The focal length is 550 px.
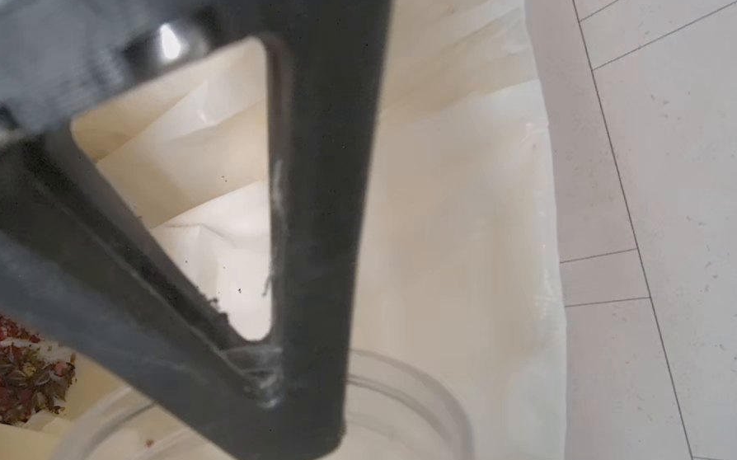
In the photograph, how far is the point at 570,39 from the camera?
0.475 meters

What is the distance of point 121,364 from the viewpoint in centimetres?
7.2

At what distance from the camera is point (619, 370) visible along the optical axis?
496 mm

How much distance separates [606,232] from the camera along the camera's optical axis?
0.483 meters

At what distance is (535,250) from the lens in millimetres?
211

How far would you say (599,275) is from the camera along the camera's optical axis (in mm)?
494

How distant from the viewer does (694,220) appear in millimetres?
436

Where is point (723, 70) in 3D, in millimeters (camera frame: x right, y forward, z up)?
(226, 409, 95)

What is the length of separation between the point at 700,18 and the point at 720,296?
17.8 cm

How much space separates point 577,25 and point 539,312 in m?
0.330

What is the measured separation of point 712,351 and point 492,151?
0.318 metres

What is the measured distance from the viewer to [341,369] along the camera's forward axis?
0.277ft

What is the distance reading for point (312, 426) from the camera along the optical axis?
0.088 metres

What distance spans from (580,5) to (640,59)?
6.2 centimetres

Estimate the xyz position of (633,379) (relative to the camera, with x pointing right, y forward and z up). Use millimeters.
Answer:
(213, 489, -117)

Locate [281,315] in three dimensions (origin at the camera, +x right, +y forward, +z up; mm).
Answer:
(-13, 78, -12)
